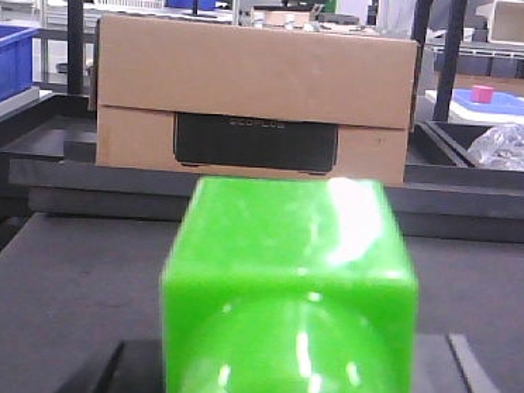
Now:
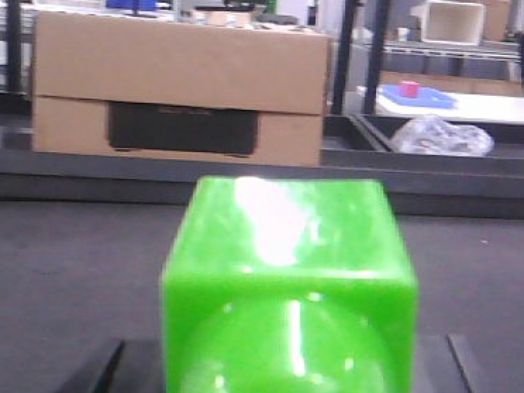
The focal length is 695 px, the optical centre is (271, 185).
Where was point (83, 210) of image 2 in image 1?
[148, 229]
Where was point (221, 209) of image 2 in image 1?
moved
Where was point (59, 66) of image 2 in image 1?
[126, 74]
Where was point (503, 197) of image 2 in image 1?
out of view
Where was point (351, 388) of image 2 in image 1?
moved
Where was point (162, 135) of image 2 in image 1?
[232, 149]
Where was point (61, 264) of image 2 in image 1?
[125, 292]
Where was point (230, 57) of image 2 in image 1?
[308, 65]
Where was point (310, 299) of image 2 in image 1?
moved
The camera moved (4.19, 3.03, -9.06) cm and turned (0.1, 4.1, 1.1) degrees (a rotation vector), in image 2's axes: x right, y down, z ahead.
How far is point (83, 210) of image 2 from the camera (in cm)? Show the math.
In image 1: (148, 229)
Lens distortion: small
Corrected for the turn = (148, 229) rotated by (-0.1, -4.1, -1.1) degrees = (97, 234)
Parallax in y = 234 - 210 = 24 px
Pixels from centre = 234 - 185 = 49 px
Depth = (focal length · move down - pixels from centre · move ahead) / parallax = (695 · 3.03 - 49 · (-9.06)) / 24 = (2105.85 - (-443.94)) / 24 = 2549.79 / 24 = 106.2 cm
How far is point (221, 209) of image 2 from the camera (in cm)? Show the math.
In image 1: it moved, so can't triangulate
Depth by eye ≈ 11.1 cm
